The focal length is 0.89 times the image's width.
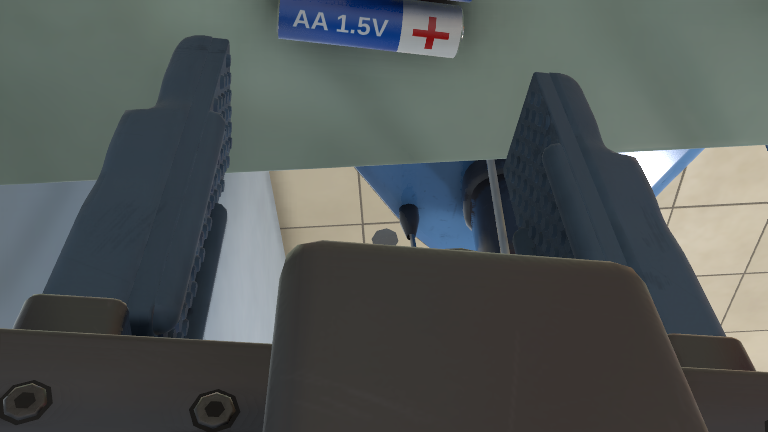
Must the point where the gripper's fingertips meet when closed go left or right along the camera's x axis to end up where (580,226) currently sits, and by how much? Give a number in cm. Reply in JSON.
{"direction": "right", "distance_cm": 3.4}

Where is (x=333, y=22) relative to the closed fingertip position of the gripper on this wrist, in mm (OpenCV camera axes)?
(-12, -26, 24)

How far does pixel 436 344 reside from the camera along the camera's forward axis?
50mm

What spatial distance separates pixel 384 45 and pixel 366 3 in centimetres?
1.2

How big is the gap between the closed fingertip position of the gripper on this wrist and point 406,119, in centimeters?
6.2

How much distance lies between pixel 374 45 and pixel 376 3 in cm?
1.1

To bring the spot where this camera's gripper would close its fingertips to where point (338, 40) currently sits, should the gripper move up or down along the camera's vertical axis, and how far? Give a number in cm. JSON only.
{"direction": "up", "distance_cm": 2.3}

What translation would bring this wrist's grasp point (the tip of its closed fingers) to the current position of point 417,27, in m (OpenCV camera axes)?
(0.010, -0.026, 0.026)

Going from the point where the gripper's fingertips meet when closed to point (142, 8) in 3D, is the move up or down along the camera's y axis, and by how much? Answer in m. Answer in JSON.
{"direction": "up", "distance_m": 0.033}

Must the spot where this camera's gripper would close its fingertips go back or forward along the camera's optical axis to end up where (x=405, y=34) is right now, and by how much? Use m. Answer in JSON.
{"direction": "forward", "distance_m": 0.026}

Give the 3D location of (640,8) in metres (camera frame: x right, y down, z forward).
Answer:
(0.073, -0.059, 0.195)

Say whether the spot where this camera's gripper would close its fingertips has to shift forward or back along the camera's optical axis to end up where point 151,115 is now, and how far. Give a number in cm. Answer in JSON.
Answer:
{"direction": "back", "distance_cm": 3.8}

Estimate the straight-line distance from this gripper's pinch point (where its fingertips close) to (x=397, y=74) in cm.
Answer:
5.4

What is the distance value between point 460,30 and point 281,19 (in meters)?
0.047

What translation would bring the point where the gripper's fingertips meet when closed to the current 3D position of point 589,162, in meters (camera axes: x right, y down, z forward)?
(0.039, 0.015, -0.031)

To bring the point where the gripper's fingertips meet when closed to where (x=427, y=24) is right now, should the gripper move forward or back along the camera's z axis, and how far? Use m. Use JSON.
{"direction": "forward", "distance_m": 0.026}

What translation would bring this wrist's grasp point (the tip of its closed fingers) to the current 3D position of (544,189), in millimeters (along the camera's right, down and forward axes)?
(34, 19, -19)

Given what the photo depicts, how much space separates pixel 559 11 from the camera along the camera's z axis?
7.66 inches

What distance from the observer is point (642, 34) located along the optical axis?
200 millimetres

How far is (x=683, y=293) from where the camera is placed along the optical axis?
0.103 meters
